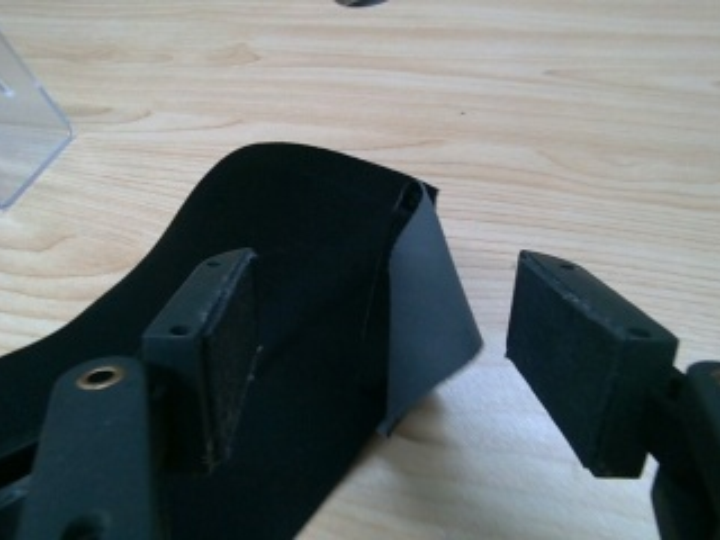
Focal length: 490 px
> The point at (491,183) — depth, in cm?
In camera coordinates, the point at (491,183) has a depth of 22.0 cm.
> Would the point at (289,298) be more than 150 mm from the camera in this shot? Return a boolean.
True
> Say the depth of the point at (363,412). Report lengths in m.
Measured from the camera, the point at (363,412) is 0.166 m away.
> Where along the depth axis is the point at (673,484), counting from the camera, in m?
Measured from the camera, the point at (673,484) is 0.068 m away.
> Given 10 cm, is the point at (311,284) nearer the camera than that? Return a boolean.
False
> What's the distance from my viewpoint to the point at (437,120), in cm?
The range from the camera to the point at (437,120) is 24.8 cm.
